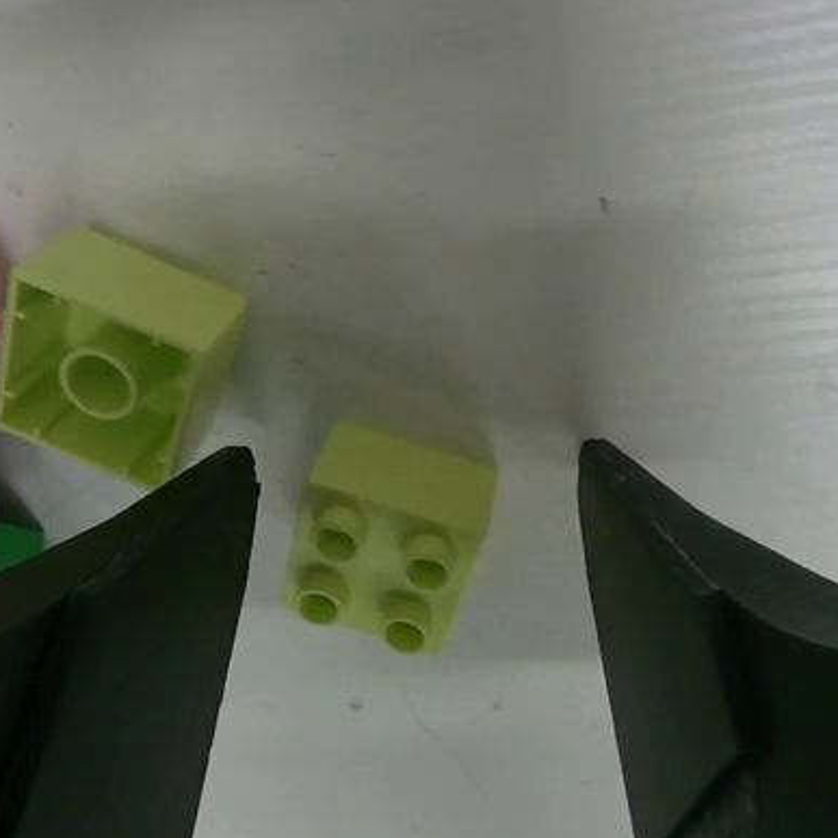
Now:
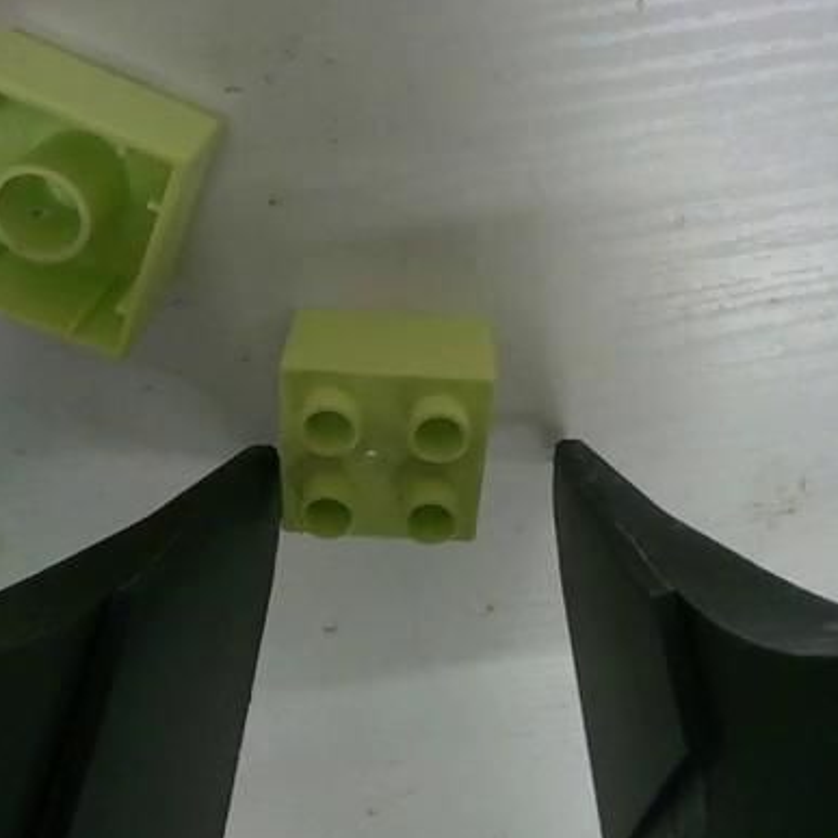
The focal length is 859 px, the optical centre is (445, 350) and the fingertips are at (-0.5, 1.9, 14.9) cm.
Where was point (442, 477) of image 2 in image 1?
[422, 602]
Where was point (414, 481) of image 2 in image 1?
[397, 600]
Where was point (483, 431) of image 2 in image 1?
[464, 573]
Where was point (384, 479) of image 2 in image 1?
[372, 592]
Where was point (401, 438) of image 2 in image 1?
[393, 564]
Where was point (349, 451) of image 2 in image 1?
[348, 563]
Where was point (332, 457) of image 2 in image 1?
[333, 566]
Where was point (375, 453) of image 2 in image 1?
[369, 569]
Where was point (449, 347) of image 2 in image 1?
[446, 494]
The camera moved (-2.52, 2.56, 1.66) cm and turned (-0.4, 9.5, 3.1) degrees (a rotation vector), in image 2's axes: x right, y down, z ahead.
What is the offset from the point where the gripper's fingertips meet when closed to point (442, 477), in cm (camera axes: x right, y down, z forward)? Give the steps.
Same point in image 1: (422, 602)
Lens distortion: small
With the camera's turn undone = (422, 602) rotated by (0.4, -9.5, -3.1) degrees = (292, 605)
Parallax in x = 292 - 442 = -150 px
Pixels from centre = 292 - 445 = -153 px
Depth = (focal length * move right - pixels from centre * move ahead) / parallax = (859 * (-2.52) - (-153) * 1.66) / (-150) = (-2164.68 - (-253.98)) / (-150) = -1910.7 / (-150) = 12.7 cm
Right of the camera = (x - centre x) * depth / focal length = (442 - 445) * 12.7 / 859 = 0.0 cm
Down from the camera = (y - centre y) * depth / focal length = (477 - 350) * 12.7 / 859 = 1.9 cm
Offset = (right, down, depth) - fingertips = (0.0, 1.9, 12.7) - (-0.5, 1.9, 14.9) = (0.5, 0.0, -2.2) cm
Is that point where the fingertips would close? maybe
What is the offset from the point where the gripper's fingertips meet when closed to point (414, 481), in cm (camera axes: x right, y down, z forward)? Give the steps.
Same point in image 1: (397, 600)
Lens distortion: small
With the camera's turn undone = (397, 600) rotated by (0.4, -9.5, -3.1) degrees = (266, 605)
Parallax in x = 266 - 414 = -148 px
Pixels from centre = 266 - 445 = -179 px
Depth = (focal length * move right - pixels from centre * move ahead) / parallax = (859 * (-2.52) - (-179) * 1.66) / (-148) = (-2164.68 - (-297.14)) / (-148) = -1867.54 / (-148) = 12.6 cm
Right of the camera = (x - centre x) * depth / focal length = (414 - 445) * 12.6 / 859 = -0.5 cm
Down from the camera = (y - centre y) * depth / focal length = (481 - 350) * 12.6 / 859 = 1.9 cm
Offset = (right, down, depth) - fingertips = (-0.5, 1.9, 12.6) - (-0.5, 1.9, 14.9) = (0.0, 0.0, -2.3) cm
Is that point where the fingertips would close? maybe
